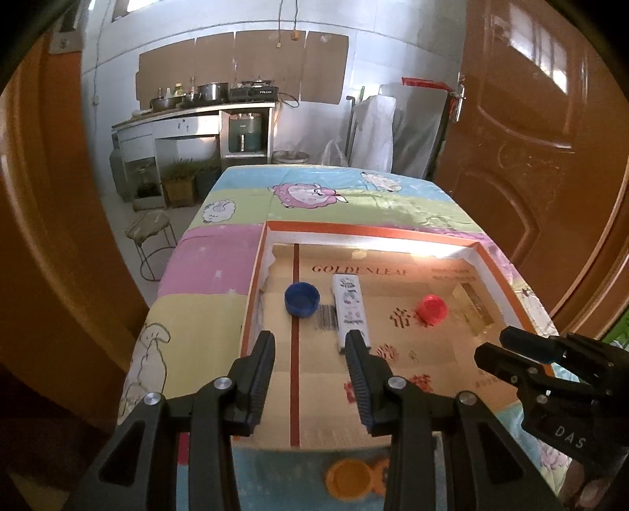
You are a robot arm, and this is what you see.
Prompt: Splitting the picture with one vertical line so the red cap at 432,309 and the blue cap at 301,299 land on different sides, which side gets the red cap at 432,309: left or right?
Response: Right.

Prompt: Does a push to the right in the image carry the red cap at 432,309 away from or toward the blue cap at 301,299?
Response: Away from.

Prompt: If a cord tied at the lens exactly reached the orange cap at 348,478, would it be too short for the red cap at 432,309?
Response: Yes.

